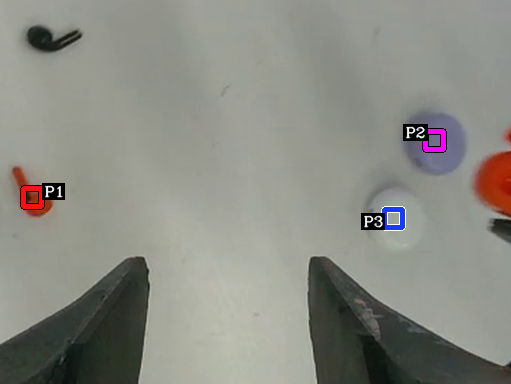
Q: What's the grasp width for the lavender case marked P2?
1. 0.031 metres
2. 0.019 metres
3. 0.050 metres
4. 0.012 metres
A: 3
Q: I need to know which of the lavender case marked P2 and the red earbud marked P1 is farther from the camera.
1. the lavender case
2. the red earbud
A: 1
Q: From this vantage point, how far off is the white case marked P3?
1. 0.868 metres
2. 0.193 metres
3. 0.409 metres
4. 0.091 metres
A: 3
